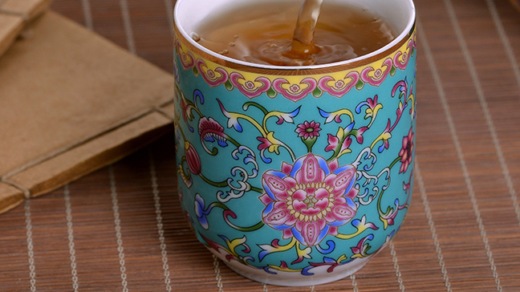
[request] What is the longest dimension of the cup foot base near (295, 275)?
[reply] Probably 4.5 cm.
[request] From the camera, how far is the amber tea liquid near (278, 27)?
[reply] The depth is 45.7 cm.
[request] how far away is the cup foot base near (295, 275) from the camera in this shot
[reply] Depth: 43.6 cm.
